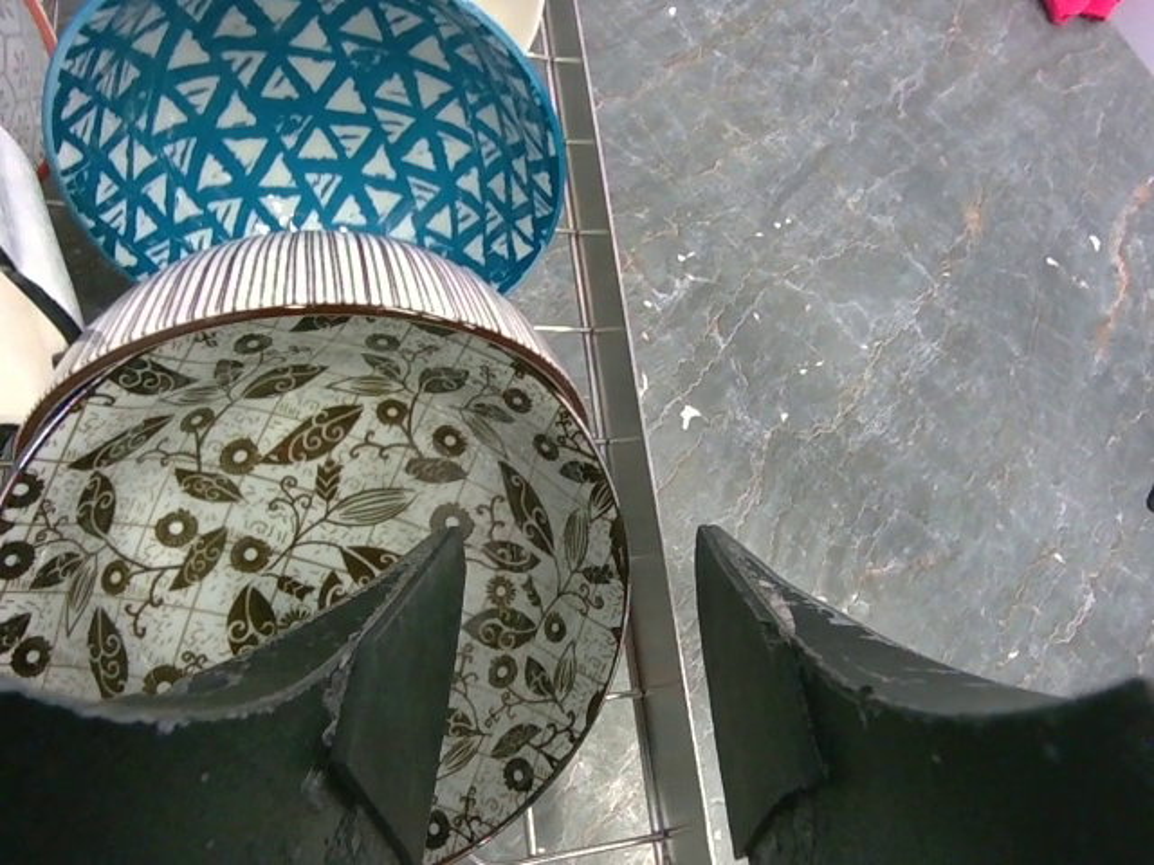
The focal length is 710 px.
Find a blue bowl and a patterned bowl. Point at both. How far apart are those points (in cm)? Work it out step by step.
Blue bowl: pixel (210, 121), depth ≈ 18.5 cm
Patterned bowl: pixel (294, 404), depth ≈ 14.6 cm
Gap in the image plane ≈ 8.6 cm
Depth gap = 18.5 − 14.6 = 3.9 cm
Total distance = √(gap in the image plane² + depth gap²) = √(8.6² + 3.9²) = 9.4 cm
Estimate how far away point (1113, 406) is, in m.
0.379
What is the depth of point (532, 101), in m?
0.165
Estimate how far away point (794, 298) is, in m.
0.330
